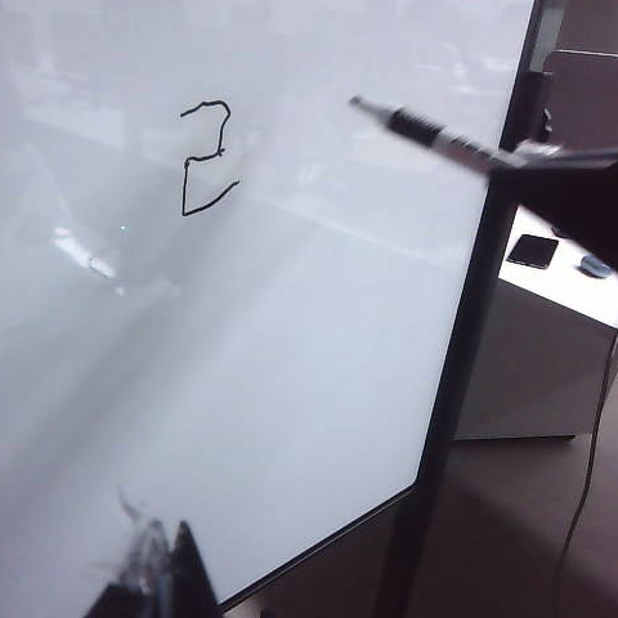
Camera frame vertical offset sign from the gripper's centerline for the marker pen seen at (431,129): up
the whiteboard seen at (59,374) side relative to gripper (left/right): left
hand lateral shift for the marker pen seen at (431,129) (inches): right 4.5
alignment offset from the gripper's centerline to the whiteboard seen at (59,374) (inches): left 3.5, down 4.8
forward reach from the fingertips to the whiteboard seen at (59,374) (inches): 8.6
